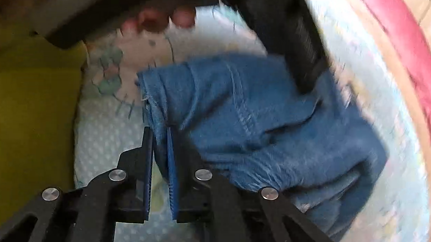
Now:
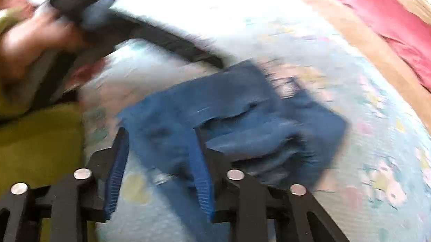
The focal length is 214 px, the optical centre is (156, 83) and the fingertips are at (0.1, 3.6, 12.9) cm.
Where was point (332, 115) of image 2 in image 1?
[378, 142]
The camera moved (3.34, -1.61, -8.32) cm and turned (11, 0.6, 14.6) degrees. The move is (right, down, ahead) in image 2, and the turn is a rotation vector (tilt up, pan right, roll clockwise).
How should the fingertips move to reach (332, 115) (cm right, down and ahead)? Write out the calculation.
Same point in image 1: (378, 142)
Lens distortion: too large to triangulate
Depth by eye ~ 21.3 cm
Right of the camera ~ 23.7 cm
Down from the camera ~ 4.3 cm
From the fingertips = (right, down, depth) - fingertips = (23.7, 4.3, 21.3) - (0.1, 3.6, 12.9) = (23.6, 0.7, 8.4) cm
Between the fingers? no
